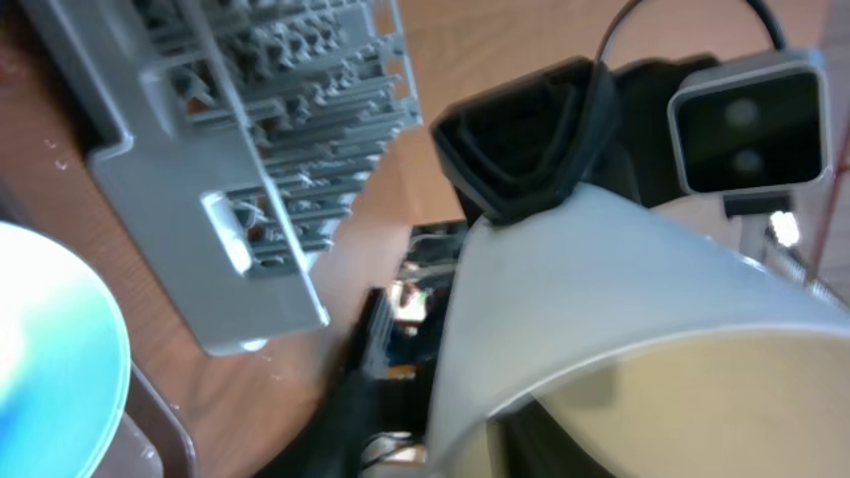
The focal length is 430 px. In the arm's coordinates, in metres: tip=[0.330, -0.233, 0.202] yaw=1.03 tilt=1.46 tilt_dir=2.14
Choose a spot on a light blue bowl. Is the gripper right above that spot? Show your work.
Light blue bowl: pixel (63, 331)
Going straight down, the gripper lands: left of the picture
Gap right in the picture ≈ 0.043 m
Gap up in the picture ≈ 0.053 m
Picture right, in the arm's axes = (cos(yaw), sin(yaw)) = (cos(1.03), sin(1.03)) = (0.515, 0.857)
Picture up, in the arm's axes = (-sin(yaw), cos(yaw)) = (-0.857, 0.515)
Move = gap right × picture right + gap up × picture up = 0.043 × (0.515, 0.857) + 0.053 × (-0.857, 0.515) = (-0.023, 0.064) m
Target = tip + move = (0.330, -0.233) + (-0.023, 0.064) = (0.307, -0.169) m
Length of the move = √((-0.023)² + 0.064²) = 0.068 m
Lined up (within 0.02 m)? 0.068 ≥ 0.02, so no
